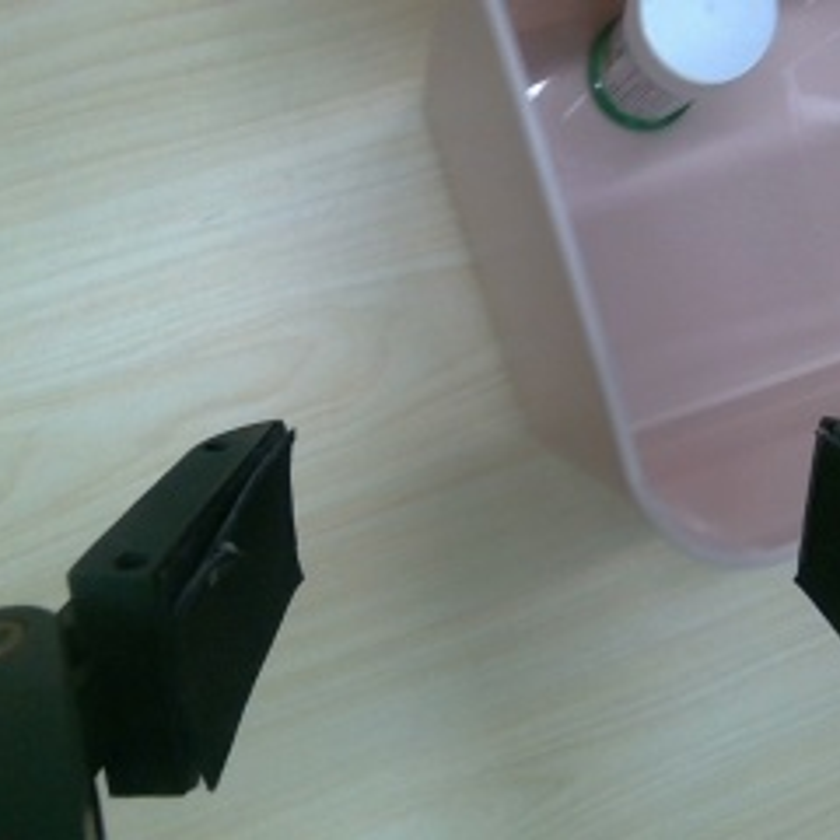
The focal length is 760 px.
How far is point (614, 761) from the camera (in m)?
0.29
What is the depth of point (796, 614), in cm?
29.2
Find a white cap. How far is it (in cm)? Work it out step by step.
Position in the image: (694, 40)
Edges: (631, 49), (764, 49)
Apparent span = 764 - 631 = 133 px
Real span ~ 3.7 cm
Distance = focal length * real span / apparent span = 760 * 3.7 / 133 = 21.1 cm
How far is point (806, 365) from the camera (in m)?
0.28
